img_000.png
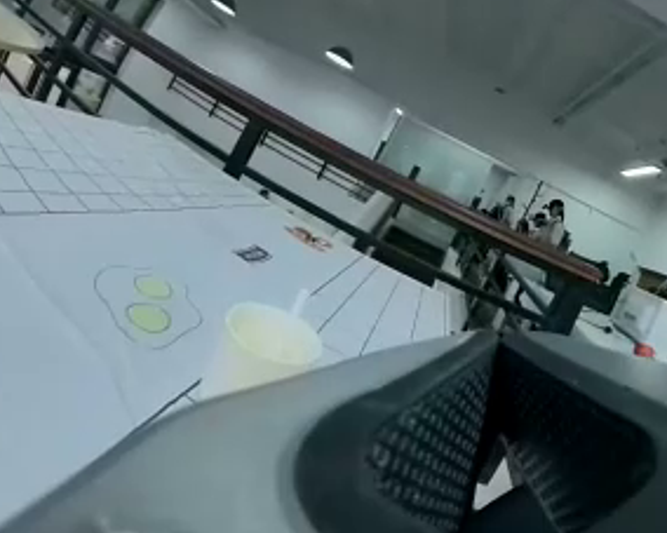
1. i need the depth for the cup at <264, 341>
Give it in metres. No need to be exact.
0.3
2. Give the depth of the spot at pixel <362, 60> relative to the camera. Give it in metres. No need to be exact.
5.5
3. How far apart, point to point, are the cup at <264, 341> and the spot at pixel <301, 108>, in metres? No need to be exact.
6.3
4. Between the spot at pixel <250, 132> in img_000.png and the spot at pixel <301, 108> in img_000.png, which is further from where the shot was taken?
spot at pixel <301, 108> in img_000.png
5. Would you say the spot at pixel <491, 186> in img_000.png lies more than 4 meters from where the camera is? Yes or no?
Yes
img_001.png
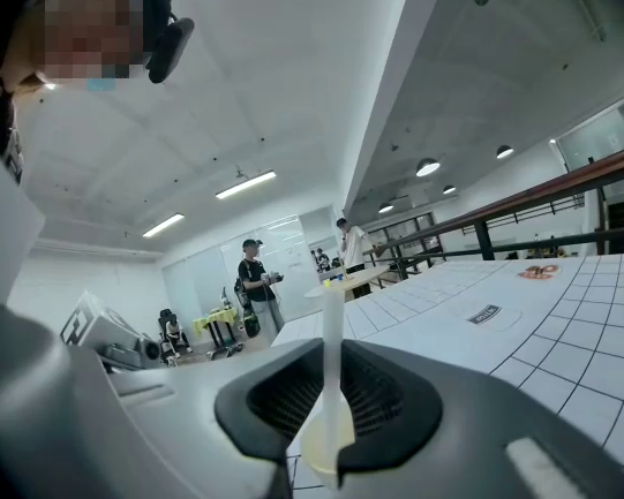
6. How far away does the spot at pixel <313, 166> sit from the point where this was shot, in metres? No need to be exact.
4.2
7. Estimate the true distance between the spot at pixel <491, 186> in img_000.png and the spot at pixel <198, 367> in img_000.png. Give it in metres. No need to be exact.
5.8
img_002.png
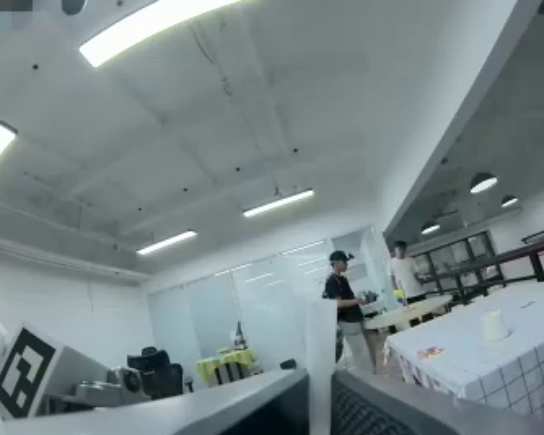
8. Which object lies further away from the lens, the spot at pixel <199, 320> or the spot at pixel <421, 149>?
spot at pixel <199, 320>
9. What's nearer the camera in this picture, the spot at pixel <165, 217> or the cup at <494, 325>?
cup at <494, 325>
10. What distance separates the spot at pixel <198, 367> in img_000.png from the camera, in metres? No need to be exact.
0.4
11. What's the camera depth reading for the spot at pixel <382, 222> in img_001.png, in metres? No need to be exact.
5.9
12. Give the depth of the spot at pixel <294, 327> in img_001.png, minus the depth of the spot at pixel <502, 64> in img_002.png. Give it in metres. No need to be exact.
-0.3
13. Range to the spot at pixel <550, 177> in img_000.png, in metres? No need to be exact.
4.8
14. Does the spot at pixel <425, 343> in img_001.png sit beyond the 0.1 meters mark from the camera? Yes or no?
Yes
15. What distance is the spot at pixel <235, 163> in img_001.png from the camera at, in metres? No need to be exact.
3.5
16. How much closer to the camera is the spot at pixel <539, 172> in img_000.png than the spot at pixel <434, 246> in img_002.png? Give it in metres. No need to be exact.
1.2
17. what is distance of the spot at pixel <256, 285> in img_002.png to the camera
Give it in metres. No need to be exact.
4.8
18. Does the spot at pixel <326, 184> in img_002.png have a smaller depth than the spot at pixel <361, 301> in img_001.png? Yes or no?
No
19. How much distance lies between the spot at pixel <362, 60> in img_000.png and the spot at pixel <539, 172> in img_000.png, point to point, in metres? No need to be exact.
3.6
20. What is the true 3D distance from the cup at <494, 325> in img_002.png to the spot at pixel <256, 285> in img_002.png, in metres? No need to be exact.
4.5
